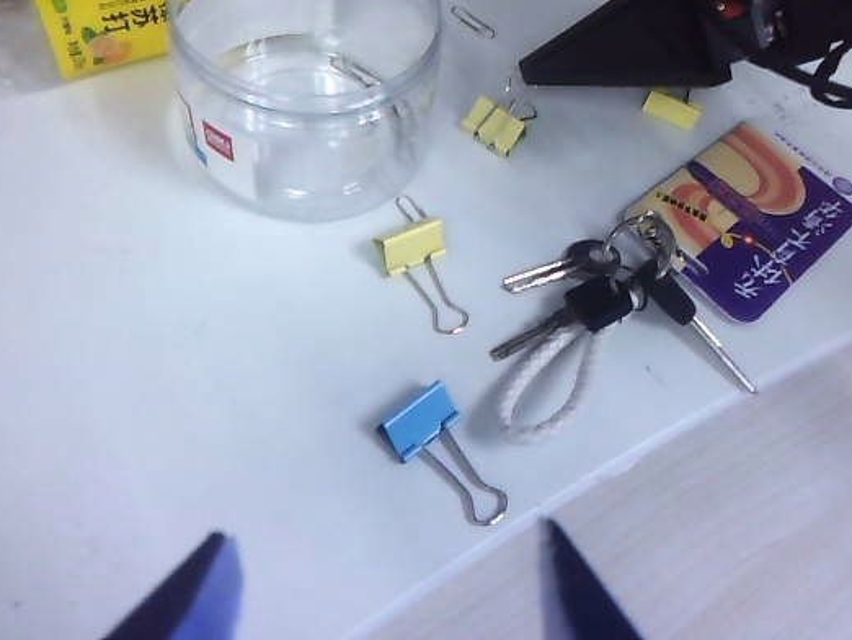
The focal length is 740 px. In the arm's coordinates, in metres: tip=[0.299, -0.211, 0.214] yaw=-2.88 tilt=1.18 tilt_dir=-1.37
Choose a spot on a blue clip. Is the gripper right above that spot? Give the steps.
Blue clip: pixel (421, 420)
Going straight down, the gripper lands: below the picture
Error right in the picture ~ 0.014 m
Error up in the picture ~ 0.081 m
Picture right, in the arm's axes = (cos(yaw), sin(yaw)) = (cos(-2.88), sin(-2.88)) = (-0.966, -0.259)
Picture up, in the arm's axes = (-sin(yaw), cos(yaw)) = (0.259, -0.966)
Move = error right * picture right + error up * picture up = 0.014 * (-0.966, -0.259) + 0.081 * (0.259, -0.966) = (0.007, -0.082) m
Goal = tip + move = (0.299, -0.211) + (0.007, -0.082) = (0.306, -0.293) m
Distance to move = sqrt(0.007**2 + (-0.082)**2) = 0.082 m
Lined up (within 0.02 m)? 0.082 >= 0.02, so no
